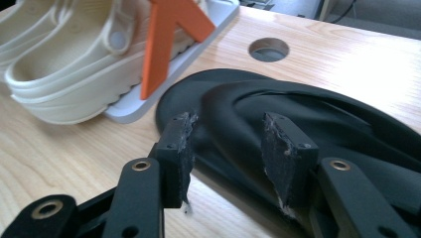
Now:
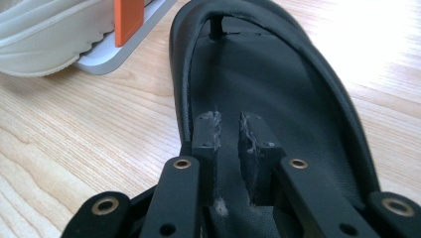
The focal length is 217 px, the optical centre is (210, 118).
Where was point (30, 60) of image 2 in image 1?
[65, 112]
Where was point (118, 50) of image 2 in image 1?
[143, 102]
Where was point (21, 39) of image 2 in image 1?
[62, 95]
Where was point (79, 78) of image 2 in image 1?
[105, 126]
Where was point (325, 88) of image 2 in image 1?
hidden
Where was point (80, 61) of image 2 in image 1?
[108, 111]
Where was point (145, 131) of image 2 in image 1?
hidden
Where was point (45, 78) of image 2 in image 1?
[75, 123]
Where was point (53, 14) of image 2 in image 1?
[90, 74]
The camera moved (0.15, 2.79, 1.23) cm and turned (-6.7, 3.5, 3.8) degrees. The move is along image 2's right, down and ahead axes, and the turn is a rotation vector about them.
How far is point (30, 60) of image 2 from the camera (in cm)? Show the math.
In image 1: (65, 112)
Lens distortion: small
Corrected for the turn = (65, 112) rotated by (6.7, -3.5, -3.8) degrees = (43, 96)
Disparity in y = 96 - 60 = 36 px
Pixels from centre = 96 - 118 = -22 px
Depth = (focal length * move down - pixels from centre * move ahead) / disparity = (217 * 2.79 - (-22) * 1.23) / 36 = (605.43 - (-27.06)) / 36 = 632.49 / 36 = 17.6 cm
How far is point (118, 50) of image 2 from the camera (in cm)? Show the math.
In image 1: (143, 102)
Lens distortion: small
Corrected for the turn = (143, 102) rotated by (6.7, -3.5, -3.8) degrees = (125, 81)
Disparity in y = 81 - 50 = 31 px
Pixels from centre = 81 - 118 = -37 px
Depth = (focal length * move down - pixels from centre * move ahead) / disparity = (217 * 2.79 - (-37) * 1.23) / 31 = (605.43 - (-45.51)) / 31 = 650.94 / 31 = 21.0 cm
